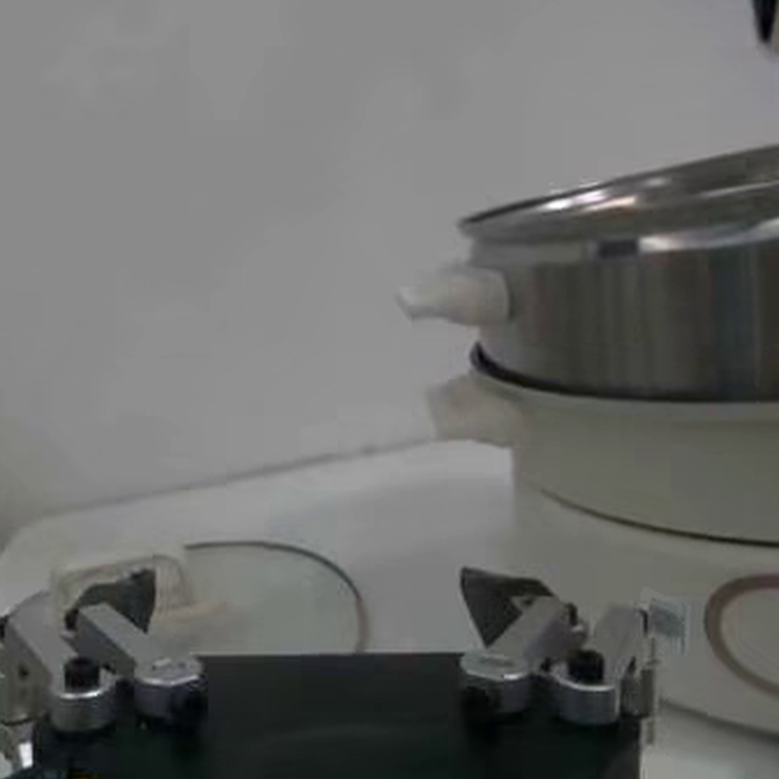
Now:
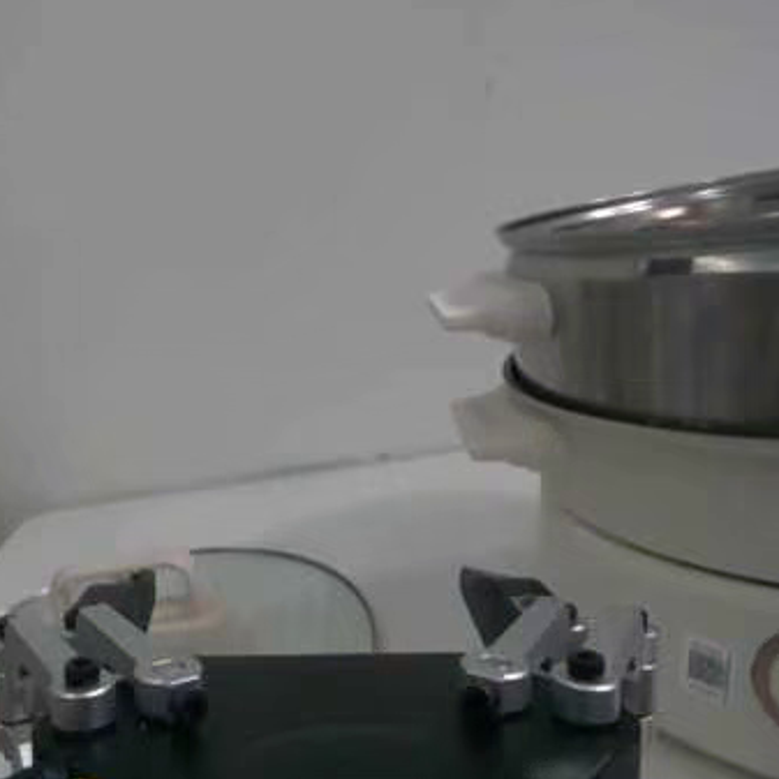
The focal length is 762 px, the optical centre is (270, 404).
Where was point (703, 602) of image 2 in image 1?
[662, 560]
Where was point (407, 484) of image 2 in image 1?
[394, 473]
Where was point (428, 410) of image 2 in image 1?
[412, 401]
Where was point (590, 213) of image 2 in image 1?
[548, 205]
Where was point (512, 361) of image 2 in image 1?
[478, 347]
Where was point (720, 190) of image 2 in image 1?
[669, 178]
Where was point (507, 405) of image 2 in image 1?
[474, 388]
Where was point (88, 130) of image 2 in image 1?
[70, 142]
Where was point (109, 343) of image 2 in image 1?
[99, 348]
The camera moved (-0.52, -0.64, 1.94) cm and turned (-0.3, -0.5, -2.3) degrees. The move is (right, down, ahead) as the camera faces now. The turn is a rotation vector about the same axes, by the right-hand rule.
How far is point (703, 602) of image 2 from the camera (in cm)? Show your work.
In image 1: (662, 560)
Lens distortion: small
Without the rotation = (662, 560) rotated by (0.3, 0.5, 2.3) degrees = (663, 572)
Disparity in x = 663 − 703 = -40 px
Pixels from centre = 663 − 270 = 393 px
Depth = (focal length × move right − pixels from centre × move ahead) ÷ disparity = (762 × (-0.52) − 393 × 1.94) ÷ (-40) = (-396.24 − 762.42) ÷ (-40) = -1158.66 ÷ (-40) = 29.0 cm
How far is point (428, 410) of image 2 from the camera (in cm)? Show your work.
In image 1: (412, 401)
Lens distortion: small
Without the rotation = (412, 401) rotated by (0.3, 0.5, 2.3) degrees = (419, 403)
Disparity in x = 419 − 428 = -9 px, too small to triangulate
Depth ≈ 72.5 cm
